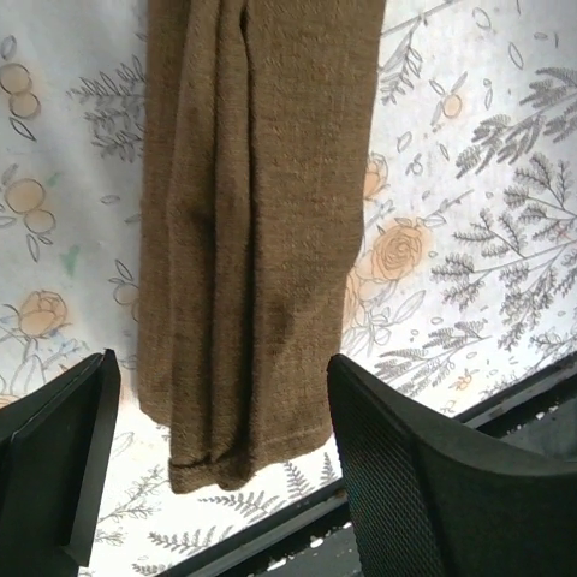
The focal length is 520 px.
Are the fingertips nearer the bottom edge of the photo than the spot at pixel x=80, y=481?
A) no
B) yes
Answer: A
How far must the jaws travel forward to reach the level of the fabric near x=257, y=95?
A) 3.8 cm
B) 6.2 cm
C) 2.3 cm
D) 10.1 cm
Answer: B
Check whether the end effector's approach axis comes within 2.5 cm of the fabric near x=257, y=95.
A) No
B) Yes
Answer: A
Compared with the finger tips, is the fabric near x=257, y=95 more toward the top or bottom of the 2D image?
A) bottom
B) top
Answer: B
